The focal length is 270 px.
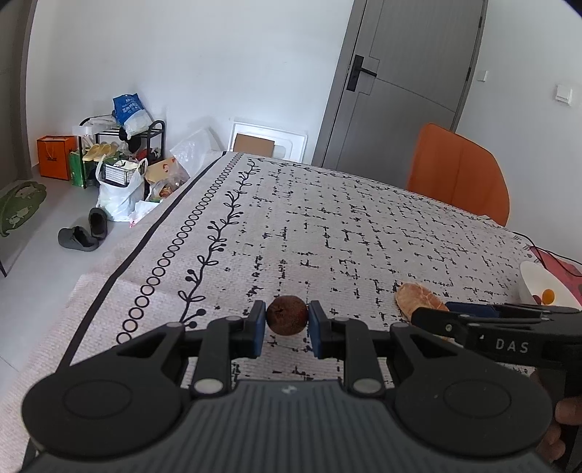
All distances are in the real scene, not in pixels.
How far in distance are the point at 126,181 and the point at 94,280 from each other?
1393 mm

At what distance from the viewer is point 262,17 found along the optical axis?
1167mm

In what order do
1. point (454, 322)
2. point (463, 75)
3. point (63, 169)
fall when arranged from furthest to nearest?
point (63, 169), point (463, 75), point (454, 322)

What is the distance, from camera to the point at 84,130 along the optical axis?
1.292 m

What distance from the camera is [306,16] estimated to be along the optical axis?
1.155 meters

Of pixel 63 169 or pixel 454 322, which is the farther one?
pixel 63 169

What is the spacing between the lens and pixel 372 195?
0.432 metres

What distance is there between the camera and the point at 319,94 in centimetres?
143.7

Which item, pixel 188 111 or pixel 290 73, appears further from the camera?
pixel 188 111

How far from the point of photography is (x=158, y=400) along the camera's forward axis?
5.0 cm

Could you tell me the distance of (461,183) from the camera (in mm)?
751

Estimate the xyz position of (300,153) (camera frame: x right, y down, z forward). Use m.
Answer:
(0.068, -0.559, 1.628)

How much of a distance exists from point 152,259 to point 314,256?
14.4cm

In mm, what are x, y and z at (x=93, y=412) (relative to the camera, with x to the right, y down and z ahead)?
(-45, 39, 40)

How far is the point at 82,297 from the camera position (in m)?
0.153

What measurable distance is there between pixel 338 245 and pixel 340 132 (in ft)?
4.822

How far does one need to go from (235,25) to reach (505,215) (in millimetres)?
1669

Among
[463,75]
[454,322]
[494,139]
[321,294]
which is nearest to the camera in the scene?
[454,322]

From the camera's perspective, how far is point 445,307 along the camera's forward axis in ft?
0.671

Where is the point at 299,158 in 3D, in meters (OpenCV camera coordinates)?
(0.064, -0.530, 1.636)

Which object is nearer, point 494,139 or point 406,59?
point 494,139

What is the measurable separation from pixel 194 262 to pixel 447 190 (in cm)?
80.0

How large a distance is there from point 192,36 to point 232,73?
38.1 cm
